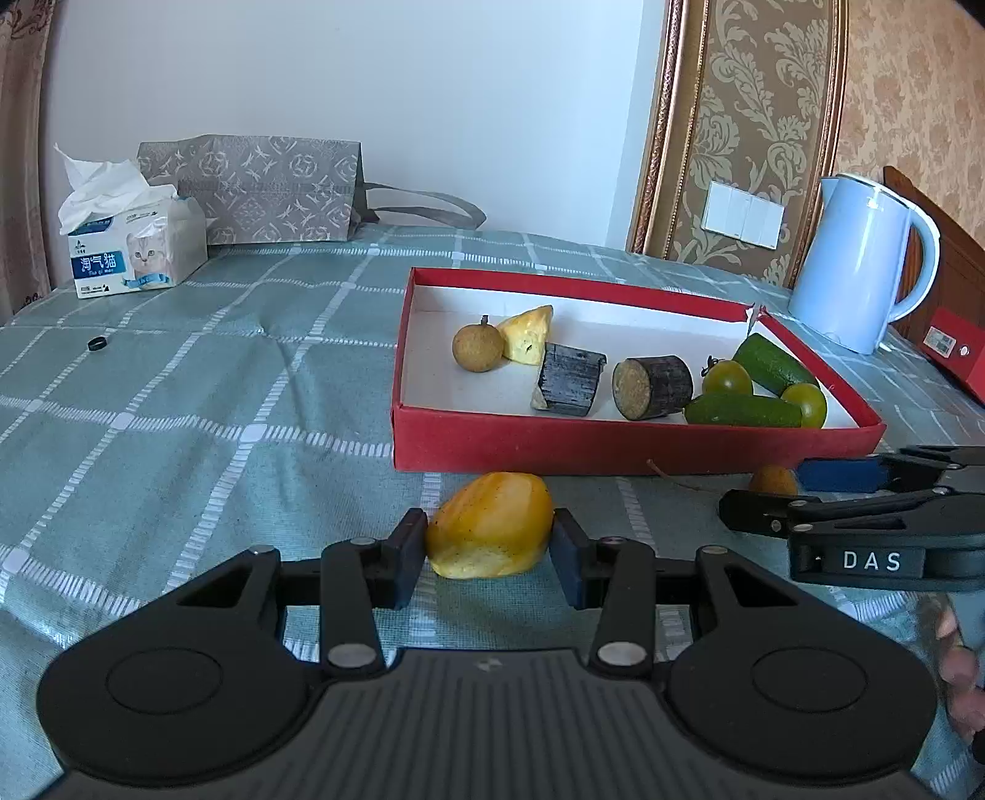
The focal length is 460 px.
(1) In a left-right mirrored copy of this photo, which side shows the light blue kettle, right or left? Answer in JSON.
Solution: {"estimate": "left"}
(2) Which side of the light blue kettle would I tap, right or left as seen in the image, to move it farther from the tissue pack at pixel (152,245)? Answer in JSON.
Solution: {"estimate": "left"}
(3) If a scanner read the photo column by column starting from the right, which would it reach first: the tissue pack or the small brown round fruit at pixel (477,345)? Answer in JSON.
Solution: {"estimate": "the small brown round fruit"}
